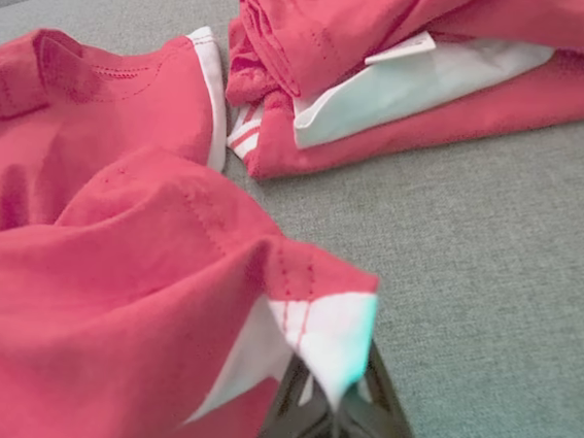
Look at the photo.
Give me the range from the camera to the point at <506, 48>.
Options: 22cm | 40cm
22cm
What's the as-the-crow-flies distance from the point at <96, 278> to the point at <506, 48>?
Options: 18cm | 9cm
18cm
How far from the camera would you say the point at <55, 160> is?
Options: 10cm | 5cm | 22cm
22cm
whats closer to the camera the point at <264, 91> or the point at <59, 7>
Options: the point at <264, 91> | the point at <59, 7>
the point at <264, 91>
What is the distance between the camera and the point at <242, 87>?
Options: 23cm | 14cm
23cm
